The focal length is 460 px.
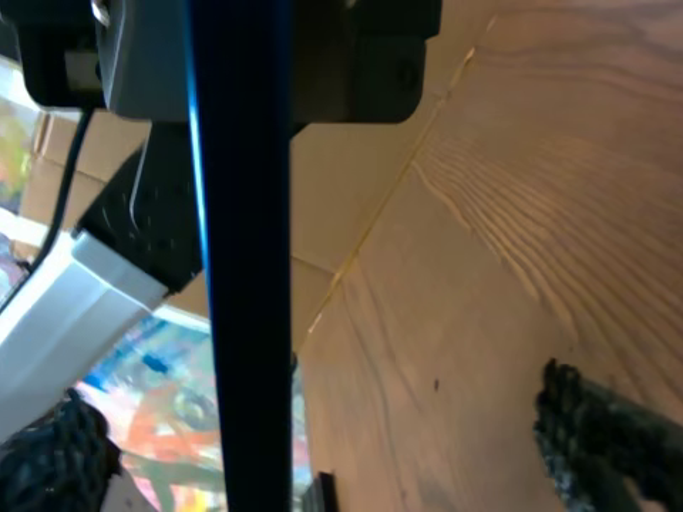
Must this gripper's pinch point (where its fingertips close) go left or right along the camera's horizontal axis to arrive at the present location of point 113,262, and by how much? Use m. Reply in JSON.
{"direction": "left", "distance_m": 0.095}

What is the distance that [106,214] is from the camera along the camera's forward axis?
0.19 metres

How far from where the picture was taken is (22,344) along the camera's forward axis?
21.8 centimetres

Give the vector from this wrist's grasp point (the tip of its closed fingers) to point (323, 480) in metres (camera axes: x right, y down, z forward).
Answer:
(-0.017, 0.282, 0.556)

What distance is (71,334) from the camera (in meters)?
0.22

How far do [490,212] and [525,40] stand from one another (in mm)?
258

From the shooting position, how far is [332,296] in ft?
3.05

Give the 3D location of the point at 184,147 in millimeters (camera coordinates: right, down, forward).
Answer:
(-62, -43, 177)

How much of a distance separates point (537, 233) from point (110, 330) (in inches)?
15.85

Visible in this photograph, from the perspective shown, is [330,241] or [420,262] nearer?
[420,262]

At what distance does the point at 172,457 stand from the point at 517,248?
103.8 centimetres

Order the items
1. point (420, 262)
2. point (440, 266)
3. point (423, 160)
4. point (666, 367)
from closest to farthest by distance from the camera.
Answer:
point (666, 367) → point (440, 266) → point (420, 262) → point (423, 160)

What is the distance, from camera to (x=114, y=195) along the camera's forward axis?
0.626 feet

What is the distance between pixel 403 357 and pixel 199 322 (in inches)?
20.22

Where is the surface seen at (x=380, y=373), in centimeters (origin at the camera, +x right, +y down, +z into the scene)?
(5.3, 16.2, 64.5)

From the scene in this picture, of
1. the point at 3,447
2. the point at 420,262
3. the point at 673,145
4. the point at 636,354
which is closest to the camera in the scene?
the point at 3,447

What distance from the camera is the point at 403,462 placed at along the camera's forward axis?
20.66 inches

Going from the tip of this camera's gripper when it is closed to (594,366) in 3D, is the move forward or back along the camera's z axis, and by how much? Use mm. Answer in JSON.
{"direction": "forward", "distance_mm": 271}

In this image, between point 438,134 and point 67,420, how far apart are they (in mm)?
747

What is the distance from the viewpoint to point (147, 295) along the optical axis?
0.692 feet

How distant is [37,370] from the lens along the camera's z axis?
22.9 cm

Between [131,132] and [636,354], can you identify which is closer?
[636,354]

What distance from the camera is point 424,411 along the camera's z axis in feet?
1.73

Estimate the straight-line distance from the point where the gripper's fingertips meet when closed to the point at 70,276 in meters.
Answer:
0.16

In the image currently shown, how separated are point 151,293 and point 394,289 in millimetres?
516

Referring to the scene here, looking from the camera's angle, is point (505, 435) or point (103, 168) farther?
point (103, 168)

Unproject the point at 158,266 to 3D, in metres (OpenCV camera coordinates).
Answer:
(-0.083, 0.005, 0.203)
